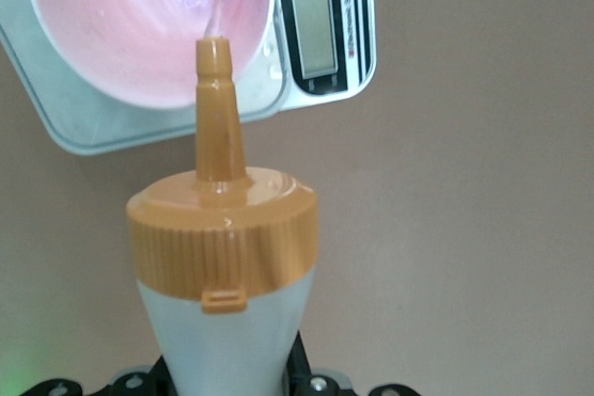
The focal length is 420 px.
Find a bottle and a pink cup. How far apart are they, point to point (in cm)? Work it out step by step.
Bottle: at (224, 233), depth ≈ 10.2 cm
Pink cup: at (122, 9), depth ≈ 18.4 cm
Gap in the image plane ≈ 10.9 cm
Depth gap = 18.4 − 10.2 = 8.2 cm
Total distance = √(gap in the image plane² + depth gap²) = √(10.9² + 8.2²) = 13.6 cm
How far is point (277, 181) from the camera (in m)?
0.306
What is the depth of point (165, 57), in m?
0.179
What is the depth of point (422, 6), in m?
0.254
